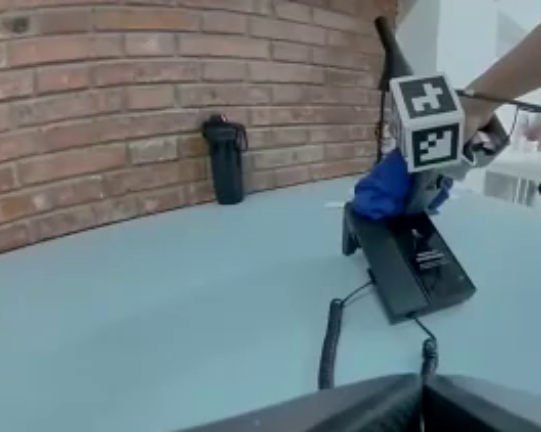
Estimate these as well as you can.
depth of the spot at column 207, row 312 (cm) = 40.8
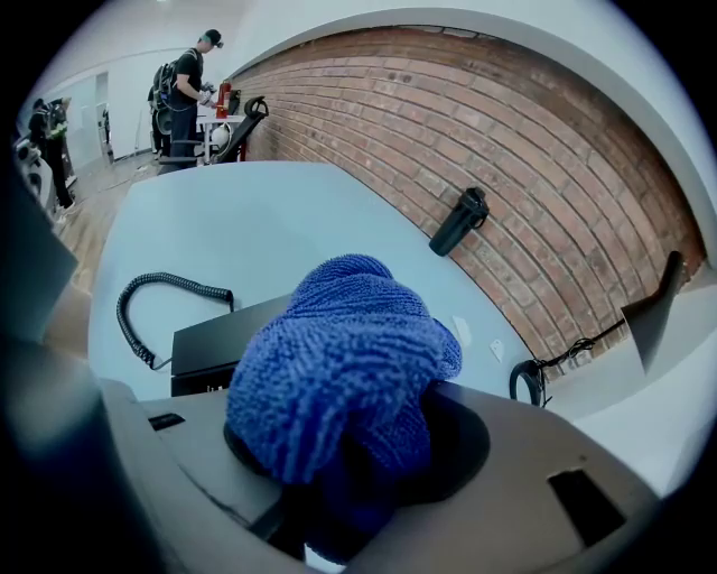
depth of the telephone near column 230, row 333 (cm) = 12.2
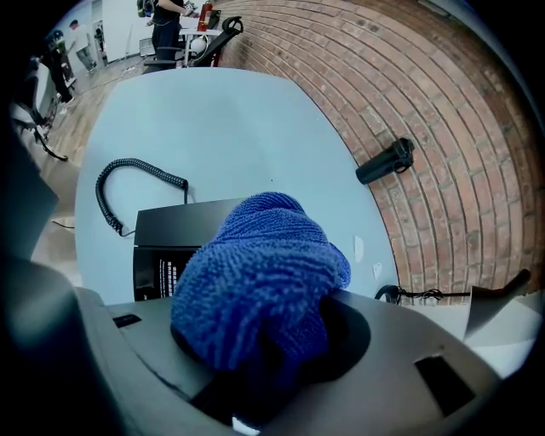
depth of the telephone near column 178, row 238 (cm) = 11.4
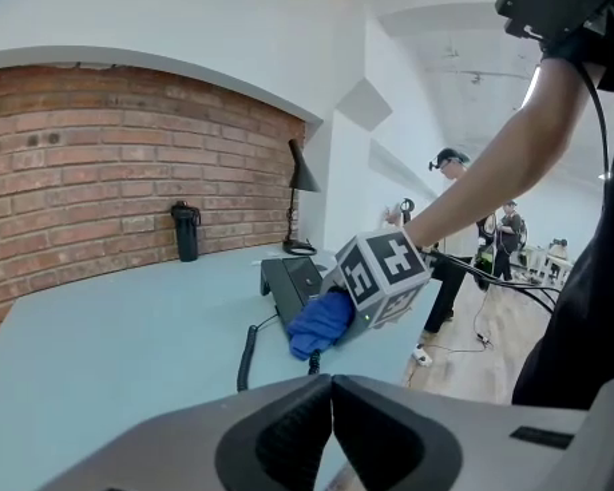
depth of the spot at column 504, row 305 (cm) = 197.4
